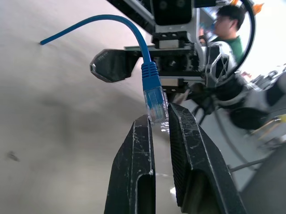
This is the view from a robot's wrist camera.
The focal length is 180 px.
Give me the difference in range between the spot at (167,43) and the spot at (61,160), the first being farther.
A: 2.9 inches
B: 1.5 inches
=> B
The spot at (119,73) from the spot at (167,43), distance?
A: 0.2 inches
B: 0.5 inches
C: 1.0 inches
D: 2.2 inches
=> D
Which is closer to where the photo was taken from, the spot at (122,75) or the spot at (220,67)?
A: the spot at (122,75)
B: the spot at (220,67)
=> A
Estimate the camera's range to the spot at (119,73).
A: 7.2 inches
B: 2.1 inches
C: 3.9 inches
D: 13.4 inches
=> A
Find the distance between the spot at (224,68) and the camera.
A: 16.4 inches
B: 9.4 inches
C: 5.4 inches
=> B
